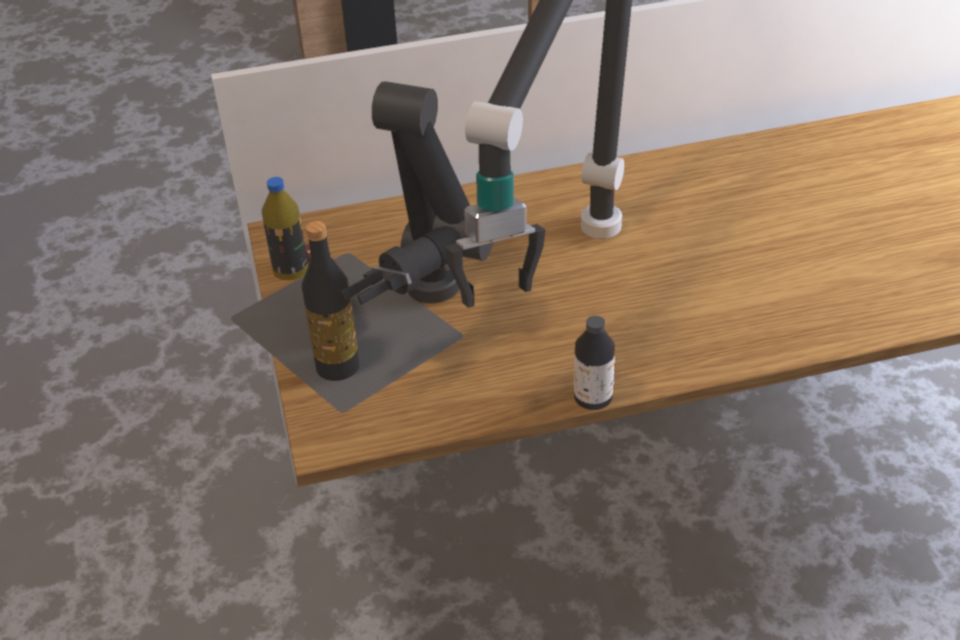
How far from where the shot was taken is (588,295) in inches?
88.41

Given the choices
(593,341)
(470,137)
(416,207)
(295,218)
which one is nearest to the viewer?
(470,137)

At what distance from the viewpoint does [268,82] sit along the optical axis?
2.318 meters

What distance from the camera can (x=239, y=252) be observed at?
3743mm

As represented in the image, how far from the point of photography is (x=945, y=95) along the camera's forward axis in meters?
2.761

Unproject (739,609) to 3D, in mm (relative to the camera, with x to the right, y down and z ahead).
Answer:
(572, 638, 2715)

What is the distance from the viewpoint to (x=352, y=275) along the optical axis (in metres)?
2.314

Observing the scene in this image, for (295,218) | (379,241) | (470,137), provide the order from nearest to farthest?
(470,137) → (295,218) → (379,241)

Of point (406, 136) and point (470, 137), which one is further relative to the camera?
point (406, 136)

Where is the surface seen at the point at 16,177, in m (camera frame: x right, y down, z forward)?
(-1.539, -0.473, 4.092)

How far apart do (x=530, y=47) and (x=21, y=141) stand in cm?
298.7

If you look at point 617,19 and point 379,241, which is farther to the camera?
point 379,241

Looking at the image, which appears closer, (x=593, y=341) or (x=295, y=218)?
(x=593, y=341)

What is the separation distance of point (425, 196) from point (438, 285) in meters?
0.206

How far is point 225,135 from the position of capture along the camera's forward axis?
2367 mm

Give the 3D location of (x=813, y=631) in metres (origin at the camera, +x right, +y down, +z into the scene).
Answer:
(0.722, 0.674, 2.666)

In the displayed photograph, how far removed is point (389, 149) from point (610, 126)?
19.11 inches

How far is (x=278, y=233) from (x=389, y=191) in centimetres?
37.4

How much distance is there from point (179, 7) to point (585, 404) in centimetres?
353.4

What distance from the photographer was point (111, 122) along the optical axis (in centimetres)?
432.7

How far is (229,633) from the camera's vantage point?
271.9 cm

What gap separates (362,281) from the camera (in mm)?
1954

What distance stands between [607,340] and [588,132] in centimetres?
75.5
